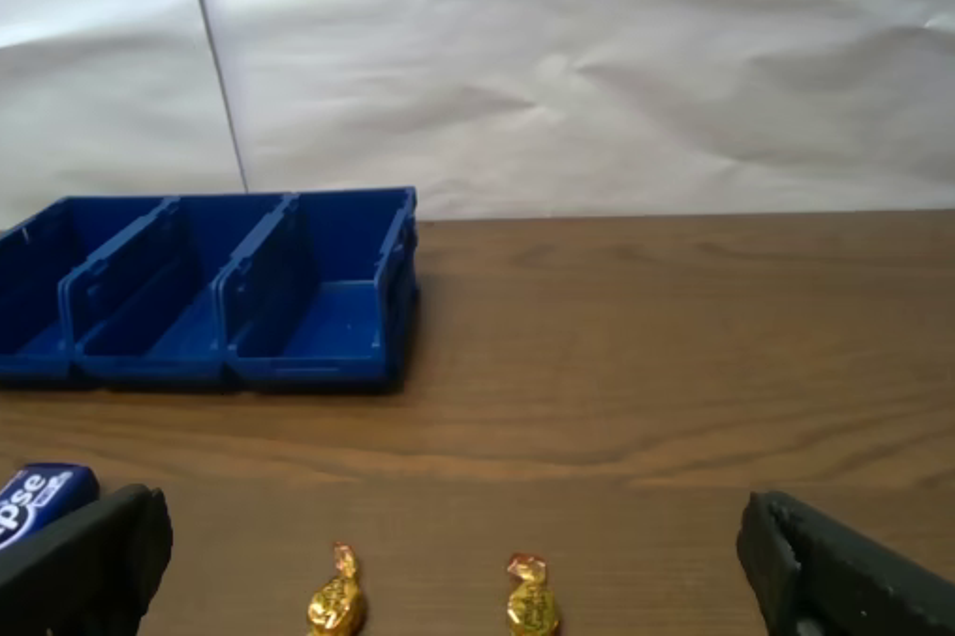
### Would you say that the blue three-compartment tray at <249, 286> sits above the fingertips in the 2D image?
yes

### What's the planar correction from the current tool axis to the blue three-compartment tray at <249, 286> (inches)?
5.4 in to the left, 3.9 in down

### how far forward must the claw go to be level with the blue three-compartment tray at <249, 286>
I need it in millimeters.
269 mm

